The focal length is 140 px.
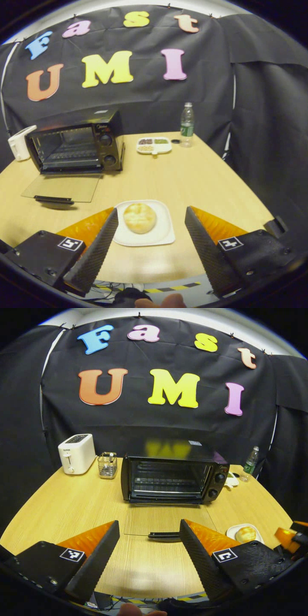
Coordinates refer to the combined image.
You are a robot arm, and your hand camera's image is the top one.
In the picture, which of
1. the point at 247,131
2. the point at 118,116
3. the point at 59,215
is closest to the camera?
the point at 59,215

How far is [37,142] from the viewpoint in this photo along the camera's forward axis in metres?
0.378

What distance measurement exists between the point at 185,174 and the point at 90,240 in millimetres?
395

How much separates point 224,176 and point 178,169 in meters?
0.162

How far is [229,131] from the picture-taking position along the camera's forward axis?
3.165ft

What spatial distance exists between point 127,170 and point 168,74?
784mm

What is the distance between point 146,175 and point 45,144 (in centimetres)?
44.8

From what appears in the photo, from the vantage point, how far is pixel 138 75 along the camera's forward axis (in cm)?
78.2

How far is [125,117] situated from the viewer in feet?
2.892

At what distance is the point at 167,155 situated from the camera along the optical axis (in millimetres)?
548

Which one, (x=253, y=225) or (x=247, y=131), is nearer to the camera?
(x=253, y=225)

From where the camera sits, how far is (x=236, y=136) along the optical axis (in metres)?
0.889

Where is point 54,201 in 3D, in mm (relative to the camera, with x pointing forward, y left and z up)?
(280, 274, -148)

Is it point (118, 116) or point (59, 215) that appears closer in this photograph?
point (59, 215)

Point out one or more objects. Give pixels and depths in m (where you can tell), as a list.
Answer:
- round bun [139, 217]: 0.252 m
- small black block [275, 224]
- divided snack tray [154, 145]: 0.597 m
- small white plate [167, 227]: 0.263 m
- water bottle [186, 124]
- black electric oven [77, 141]: 0.585 m

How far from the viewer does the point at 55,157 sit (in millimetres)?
464

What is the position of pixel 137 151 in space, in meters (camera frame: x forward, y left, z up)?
(0.584, 0.070, 0.016)

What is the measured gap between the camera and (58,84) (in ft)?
2.158
